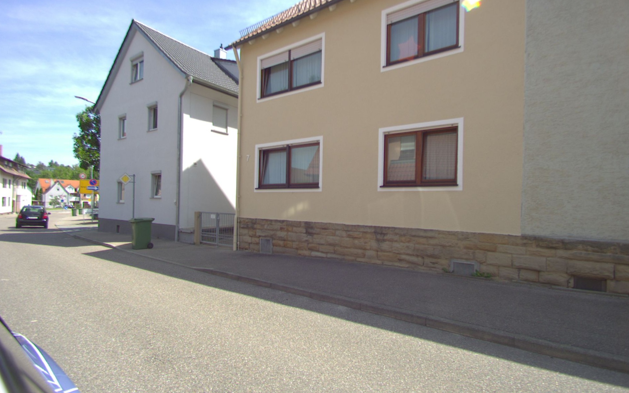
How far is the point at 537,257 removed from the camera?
19.7 feet

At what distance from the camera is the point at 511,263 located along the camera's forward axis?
20.5 ft

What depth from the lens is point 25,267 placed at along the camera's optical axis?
321 inches

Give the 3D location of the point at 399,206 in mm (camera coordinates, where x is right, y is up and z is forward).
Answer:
(1944, -213, 7669)

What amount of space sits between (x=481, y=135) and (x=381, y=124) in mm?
2222

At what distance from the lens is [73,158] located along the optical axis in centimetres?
2124

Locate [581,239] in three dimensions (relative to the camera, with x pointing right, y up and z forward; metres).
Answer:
(4.51, -0.71, 5.74)

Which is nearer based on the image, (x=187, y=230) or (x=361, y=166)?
(x=361, y=166)

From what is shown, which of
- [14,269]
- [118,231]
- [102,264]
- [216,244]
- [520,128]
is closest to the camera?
[520,128]

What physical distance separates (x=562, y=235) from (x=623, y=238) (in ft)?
2.56

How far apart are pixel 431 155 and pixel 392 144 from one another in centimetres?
98

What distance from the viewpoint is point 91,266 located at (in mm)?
8649

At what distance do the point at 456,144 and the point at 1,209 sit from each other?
216 feet

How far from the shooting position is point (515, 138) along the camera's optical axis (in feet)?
20.8

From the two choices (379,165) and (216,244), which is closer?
(379,165)

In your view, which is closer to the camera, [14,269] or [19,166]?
[14,269]

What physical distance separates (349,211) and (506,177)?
3512 millimetres

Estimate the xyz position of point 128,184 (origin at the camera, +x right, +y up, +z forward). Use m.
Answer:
(-8.53, 0.55, 15.10)

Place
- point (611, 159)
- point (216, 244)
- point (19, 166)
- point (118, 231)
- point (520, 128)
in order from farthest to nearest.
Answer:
point (19, 166), point (118, 231), point (216, 244), point (520, 128), point (611, 159)

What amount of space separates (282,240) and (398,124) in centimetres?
453

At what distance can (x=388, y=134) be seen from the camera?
7.98 meters

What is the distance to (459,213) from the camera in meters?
6.86

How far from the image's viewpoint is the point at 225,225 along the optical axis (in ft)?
50.1
